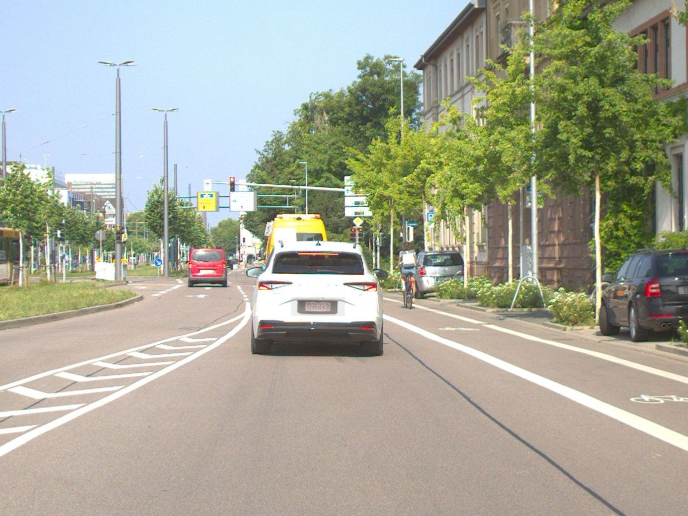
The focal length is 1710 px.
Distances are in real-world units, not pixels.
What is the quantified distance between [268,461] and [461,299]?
4137 cm

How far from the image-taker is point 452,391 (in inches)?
785

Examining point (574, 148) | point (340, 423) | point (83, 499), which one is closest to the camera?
point (83, 499)

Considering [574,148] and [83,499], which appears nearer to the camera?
[83,499]

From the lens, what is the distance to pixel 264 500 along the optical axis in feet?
35.3

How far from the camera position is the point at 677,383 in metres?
21.8

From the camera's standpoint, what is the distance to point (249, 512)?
10.2 meters

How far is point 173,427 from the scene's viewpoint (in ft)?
50.4

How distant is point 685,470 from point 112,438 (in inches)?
187

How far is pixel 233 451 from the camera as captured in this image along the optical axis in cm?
1335

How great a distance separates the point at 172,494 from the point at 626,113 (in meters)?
23.3

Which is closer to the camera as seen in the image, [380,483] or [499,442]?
[380,483]

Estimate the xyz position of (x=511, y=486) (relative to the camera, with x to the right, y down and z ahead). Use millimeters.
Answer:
(1125, 1523, 11563)

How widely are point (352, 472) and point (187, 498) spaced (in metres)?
1.74

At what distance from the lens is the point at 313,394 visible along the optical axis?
19.2 meters

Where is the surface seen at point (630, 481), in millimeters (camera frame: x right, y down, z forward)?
(1975, 1527, 11881)

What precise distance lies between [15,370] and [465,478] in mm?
11821

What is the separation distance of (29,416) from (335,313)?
7057 mm

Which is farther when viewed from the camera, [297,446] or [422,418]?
[422,418]

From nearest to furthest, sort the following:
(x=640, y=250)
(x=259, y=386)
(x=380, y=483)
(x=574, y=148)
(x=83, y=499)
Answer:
(x=83, y=499) < (x=380, y=483) < (x=259, y=386) < (x=574, y=148) < (x=640, y=250)

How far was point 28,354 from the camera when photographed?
2640 centimetres

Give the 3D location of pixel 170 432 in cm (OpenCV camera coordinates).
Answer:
(-151, 151, 1490)

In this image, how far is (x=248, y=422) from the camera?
15969 millimetres
